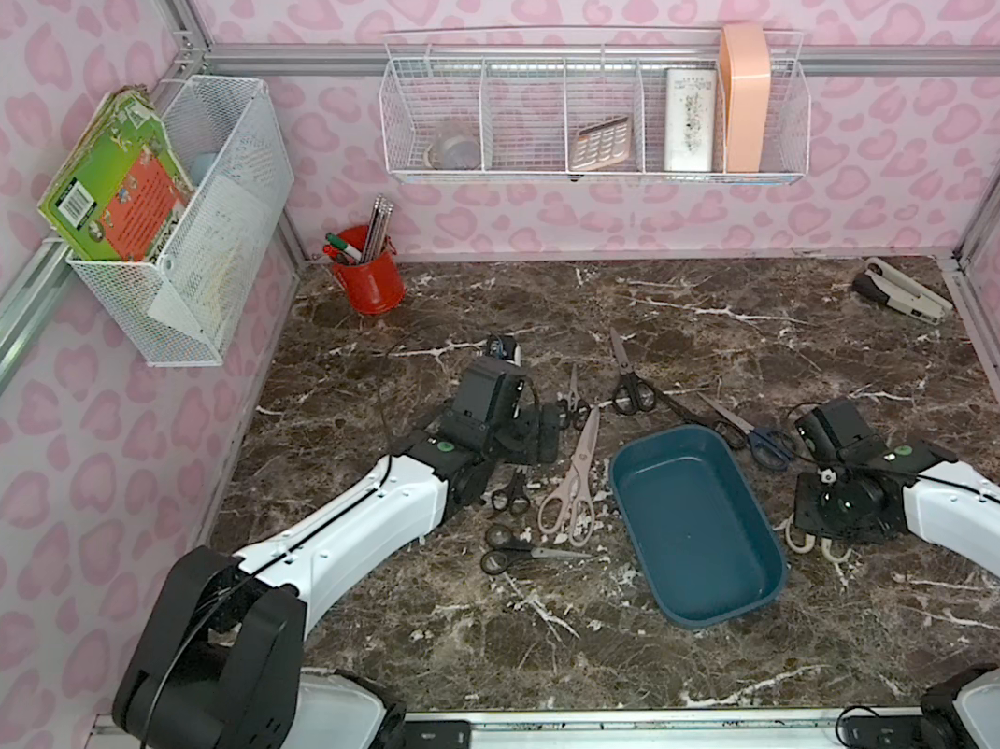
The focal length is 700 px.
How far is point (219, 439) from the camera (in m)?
1.043
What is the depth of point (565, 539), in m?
0.909
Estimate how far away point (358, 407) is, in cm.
104.5
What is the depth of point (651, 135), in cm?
93.1
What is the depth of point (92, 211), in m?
0.696
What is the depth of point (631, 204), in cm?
118.9
